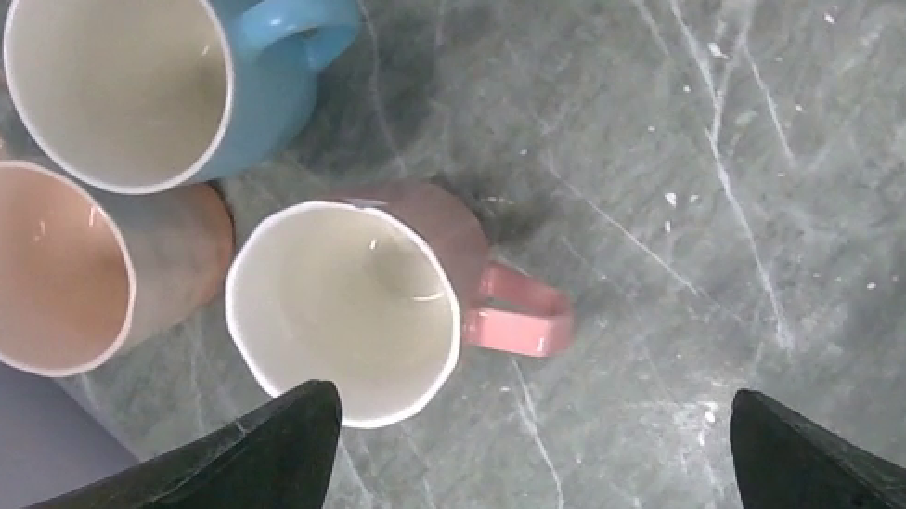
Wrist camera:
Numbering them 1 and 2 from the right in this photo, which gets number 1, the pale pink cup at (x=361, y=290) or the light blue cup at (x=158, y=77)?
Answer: The pale pink cup
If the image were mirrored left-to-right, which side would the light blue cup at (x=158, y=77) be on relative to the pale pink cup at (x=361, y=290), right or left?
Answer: Right
